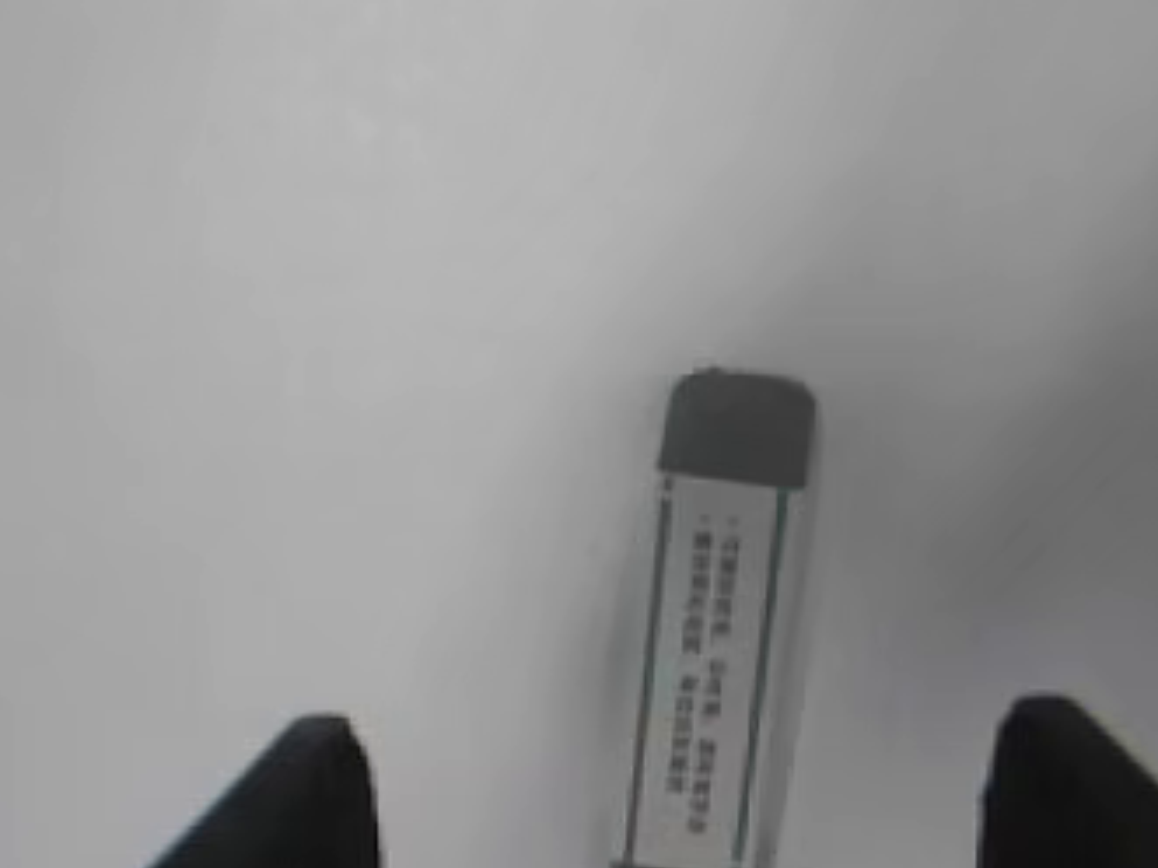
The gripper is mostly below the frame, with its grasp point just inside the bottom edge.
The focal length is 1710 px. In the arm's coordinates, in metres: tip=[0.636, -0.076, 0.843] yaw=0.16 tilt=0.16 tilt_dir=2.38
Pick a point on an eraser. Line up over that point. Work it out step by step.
Eraser: at (718, 666)
Going straight down, the gripper lands at: (727, 555)
Offset right in the picture: about -0.001 m
Offset up in the picture: about -0.013 m
Picture right, in the arm's axes = (cos(yaw), sin(yaw)) = (cos(0.16), sin(0.16)) = (0.987, 0.159)
Picture up, in the arm's axes = (-sin(yaw), cos(yaw)) = (-0.159, 0.987)
Move = offset right * picture right + offset up * picture up = -0.001 * (0.987, 0.159) + (-0.013) * (-0.159, 0.987) = (0.001, -0.013) m
New position = tip + move = (0.636, -0.076) + (0.001, -0.013) = (0.637, -0.089) m
Distance to move = sqrt(0.001^2 + (-0.013)^2) = 0.013 m
Lined up to begin with (within 0.02 m)? 0.013 < 0.02, so yes
